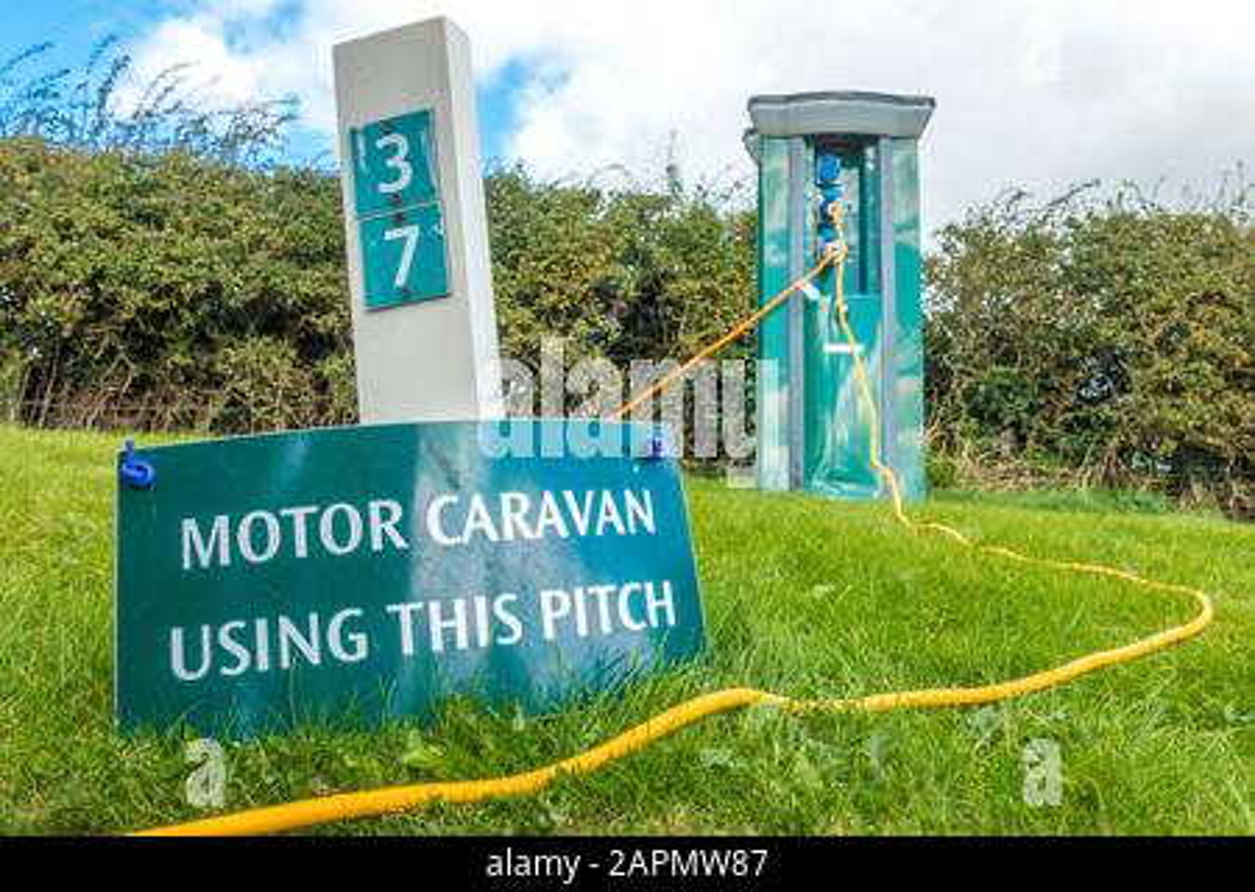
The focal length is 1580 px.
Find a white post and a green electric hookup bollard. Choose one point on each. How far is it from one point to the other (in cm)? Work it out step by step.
White post: at (416, 227), depth ~ 149.3 cm
Green electric hookup bollard: at (874, 288), depth ~ 322.3 cm
Difference in the image plane ~ 71.0 cm
Depth difference = 322.3 - 149.3 = 173.0 cm
Straight-line distance = sqrt(difference in the image plane**2 + depth difference**2) = sqrt(71.0**2 + 173.0**2) = 187.0 cm
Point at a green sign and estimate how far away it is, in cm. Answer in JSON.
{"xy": [397, 572], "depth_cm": 131.5}
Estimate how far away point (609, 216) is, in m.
4.050
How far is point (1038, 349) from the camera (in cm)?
406.6
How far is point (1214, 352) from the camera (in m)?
3.946
